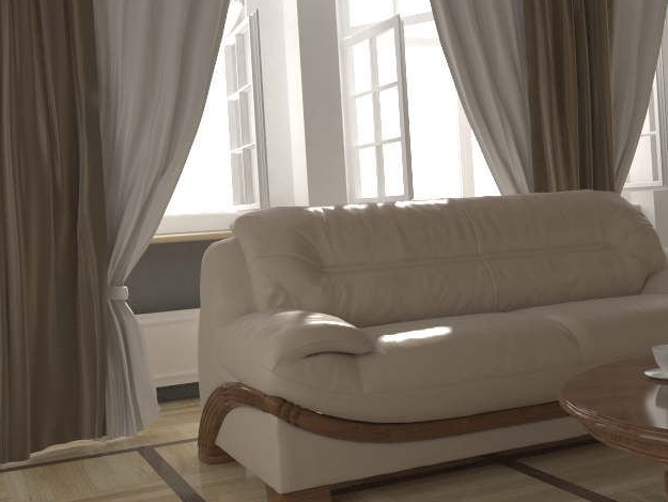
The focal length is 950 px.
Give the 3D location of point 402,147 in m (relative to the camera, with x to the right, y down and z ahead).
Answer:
(0.33, -0.50, 4.55)

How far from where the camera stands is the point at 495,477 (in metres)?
3.00

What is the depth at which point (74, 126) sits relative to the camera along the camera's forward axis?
3.82 meters

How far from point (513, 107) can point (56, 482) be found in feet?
8.71

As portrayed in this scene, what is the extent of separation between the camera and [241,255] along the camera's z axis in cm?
346

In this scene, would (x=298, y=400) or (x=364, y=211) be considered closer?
(x=298, y=400)

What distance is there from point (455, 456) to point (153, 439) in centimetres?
146

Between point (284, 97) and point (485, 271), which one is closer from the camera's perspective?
point (485, 271)

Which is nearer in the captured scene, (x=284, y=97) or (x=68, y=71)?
(x=68, y=71)

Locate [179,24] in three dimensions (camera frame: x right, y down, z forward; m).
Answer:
(-0.64, -0.94, 3.93)

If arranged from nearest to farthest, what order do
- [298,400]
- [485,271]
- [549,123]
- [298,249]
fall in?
1. [298,400]
2. [298,249]
3. [485,271]
4. [549,123]

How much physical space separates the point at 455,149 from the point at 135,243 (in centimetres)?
219

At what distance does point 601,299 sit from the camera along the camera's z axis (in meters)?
3.57

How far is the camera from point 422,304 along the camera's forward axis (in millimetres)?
3430

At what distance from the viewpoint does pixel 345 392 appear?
2747 mm

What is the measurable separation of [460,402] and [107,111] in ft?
6.40

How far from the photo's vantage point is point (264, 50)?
15.9 ft

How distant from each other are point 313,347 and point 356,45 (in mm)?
2674

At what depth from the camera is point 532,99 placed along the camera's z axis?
454 centimetres

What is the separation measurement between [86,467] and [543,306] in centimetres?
176

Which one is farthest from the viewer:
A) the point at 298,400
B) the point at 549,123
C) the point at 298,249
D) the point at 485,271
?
the point at 549,123

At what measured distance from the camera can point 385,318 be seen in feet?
11.1

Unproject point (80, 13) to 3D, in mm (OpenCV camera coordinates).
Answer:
(-989, -930, 3748)
